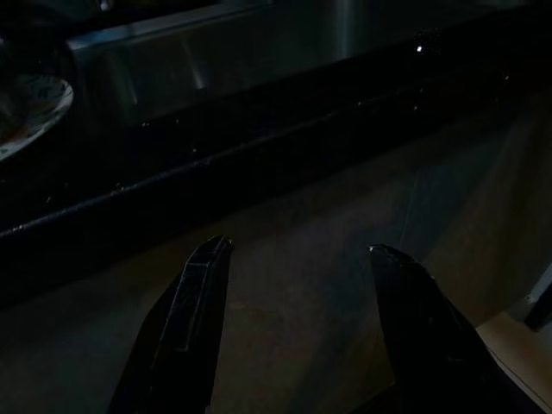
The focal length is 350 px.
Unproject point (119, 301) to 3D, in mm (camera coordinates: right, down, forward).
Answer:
(-117, 71, 254)

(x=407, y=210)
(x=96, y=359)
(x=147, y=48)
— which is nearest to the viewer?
(x=96, y=359)

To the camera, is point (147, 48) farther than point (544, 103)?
Yes

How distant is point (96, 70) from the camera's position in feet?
1.630

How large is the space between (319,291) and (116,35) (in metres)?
0.510

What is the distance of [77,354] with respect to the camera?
0.265 meters

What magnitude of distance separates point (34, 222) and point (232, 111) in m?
0.132

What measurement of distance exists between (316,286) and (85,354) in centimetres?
22.2

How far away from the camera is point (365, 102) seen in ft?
0.755

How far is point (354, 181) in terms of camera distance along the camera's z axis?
0.990 ft

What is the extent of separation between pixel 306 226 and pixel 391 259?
208 mm

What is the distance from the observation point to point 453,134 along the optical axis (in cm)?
33.3

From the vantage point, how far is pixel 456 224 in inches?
17.90

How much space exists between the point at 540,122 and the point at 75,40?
2.159ft

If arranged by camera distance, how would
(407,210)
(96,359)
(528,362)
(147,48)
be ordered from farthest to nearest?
(528,362)
(147,48)
(407,210)
(96,359)

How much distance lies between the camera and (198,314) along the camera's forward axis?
0.073 m

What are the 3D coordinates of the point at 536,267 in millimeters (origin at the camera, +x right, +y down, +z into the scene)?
(608, 148, 797)

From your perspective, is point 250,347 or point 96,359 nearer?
point 96,359

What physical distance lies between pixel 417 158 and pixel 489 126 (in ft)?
0.333

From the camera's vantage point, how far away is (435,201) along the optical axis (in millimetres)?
394

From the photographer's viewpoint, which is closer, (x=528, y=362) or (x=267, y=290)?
(x=267, y=290)

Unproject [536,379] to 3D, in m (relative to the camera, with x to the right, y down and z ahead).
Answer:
(0.656, 0.444, 0.861)

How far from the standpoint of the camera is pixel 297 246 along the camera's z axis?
1.039 feet
